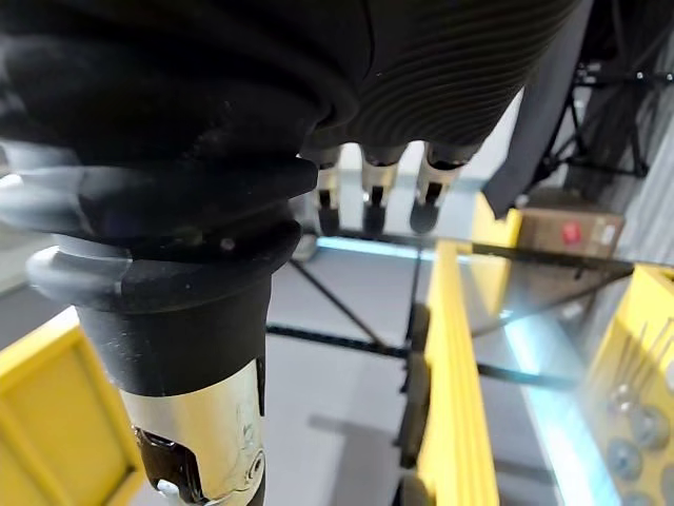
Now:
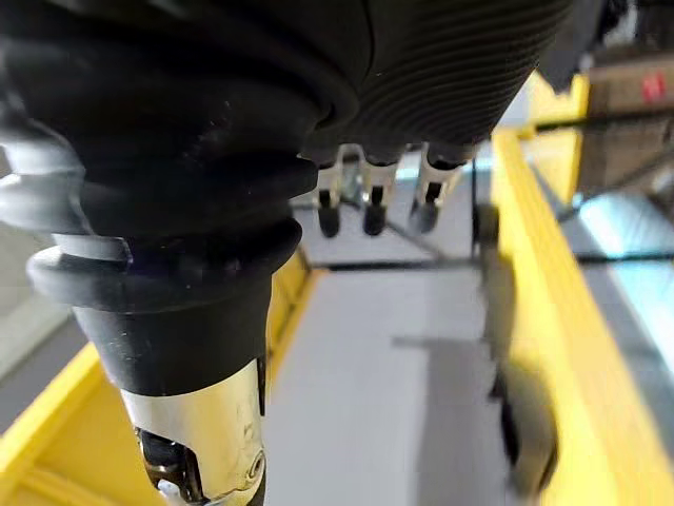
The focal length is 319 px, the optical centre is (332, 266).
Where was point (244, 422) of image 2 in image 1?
on the gripper
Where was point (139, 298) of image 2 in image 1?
on the gripper
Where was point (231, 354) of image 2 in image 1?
on the gripper
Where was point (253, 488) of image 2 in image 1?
on the gripper
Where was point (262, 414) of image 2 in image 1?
on the gripper
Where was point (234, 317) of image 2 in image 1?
on the gripper
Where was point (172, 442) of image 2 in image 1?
on the gripper
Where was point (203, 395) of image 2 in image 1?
on the gripper
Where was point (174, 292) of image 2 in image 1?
on the gripper
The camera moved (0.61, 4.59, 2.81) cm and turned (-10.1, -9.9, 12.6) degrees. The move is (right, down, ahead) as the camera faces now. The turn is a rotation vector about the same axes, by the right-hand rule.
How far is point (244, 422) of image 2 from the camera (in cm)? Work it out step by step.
Same point in image 1: it moves with the camera, so can't triangulate
Depth by eye ≈ 8.3 cm
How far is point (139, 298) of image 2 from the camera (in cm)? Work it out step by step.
Same point in image 1: it moves with the camera, so can't triangulate
Depth by eye ≈ 5.6 cm
